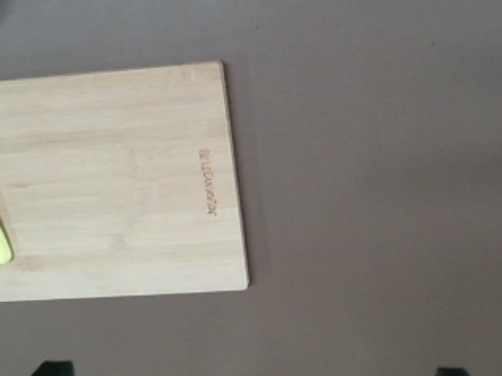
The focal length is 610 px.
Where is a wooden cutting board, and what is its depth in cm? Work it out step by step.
Position in the image: (108, 171)
Edge pixels: (63, 75), (83, 296)
Apparent span = √((83 - 63)² + (296 - 75)²) = 222 px
Real span ≈ 23.7 cm
Depth = focal length · real span / apparent span = 610 · 23.7 / 222 = 65.1 cm
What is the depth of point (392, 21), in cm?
57.5
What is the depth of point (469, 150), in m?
0.604
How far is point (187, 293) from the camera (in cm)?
66.4
